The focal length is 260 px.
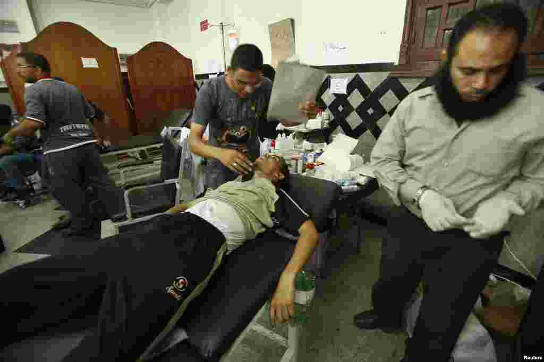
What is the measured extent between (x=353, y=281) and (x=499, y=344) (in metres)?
0.79

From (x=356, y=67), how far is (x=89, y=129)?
2.47 m

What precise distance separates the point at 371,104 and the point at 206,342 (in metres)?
2.07

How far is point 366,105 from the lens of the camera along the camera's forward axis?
222cm

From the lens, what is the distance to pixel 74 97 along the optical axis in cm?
226

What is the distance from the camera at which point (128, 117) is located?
15.5 feet

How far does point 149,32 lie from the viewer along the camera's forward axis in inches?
233

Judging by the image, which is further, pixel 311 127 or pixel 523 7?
pixel 311 127

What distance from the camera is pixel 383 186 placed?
112cm

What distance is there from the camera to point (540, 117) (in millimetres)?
809

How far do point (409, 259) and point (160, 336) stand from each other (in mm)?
997

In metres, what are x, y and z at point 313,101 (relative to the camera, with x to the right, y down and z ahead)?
(0.29, -0.56, 1.81)

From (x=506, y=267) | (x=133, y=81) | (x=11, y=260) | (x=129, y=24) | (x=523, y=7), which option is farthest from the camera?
(x=129, y=24)

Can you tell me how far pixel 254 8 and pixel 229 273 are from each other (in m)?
3.15

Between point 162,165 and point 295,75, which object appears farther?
point 162,165

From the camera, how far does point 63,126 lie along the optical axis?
2215mm

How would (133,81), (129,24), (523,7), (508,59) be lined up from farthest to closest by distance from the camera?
(129,24), (133,81), (523,7), (508,59)

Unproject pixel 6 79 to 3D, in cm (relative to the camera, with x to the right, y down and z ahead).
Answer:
(-379, -145, 368)

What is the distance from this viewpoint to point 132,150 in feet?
10.8

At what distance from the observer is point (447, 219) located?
89 centimetres

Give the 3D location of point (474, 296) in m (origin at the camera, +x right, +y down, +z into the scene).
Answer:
(0.75, 0.43, 0.96)

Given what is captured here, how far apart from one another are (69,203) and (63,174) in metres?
0.29
